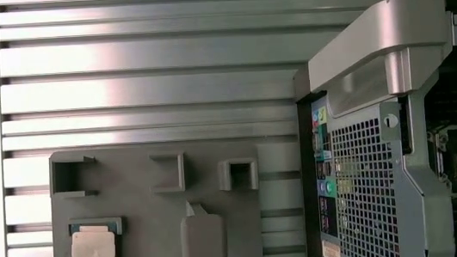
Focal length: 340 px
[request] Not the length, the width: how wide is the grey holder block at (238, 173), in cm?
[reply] 3.7 cm
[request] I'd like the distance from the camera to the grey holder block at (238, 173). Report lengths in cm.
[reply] 35.0 cm
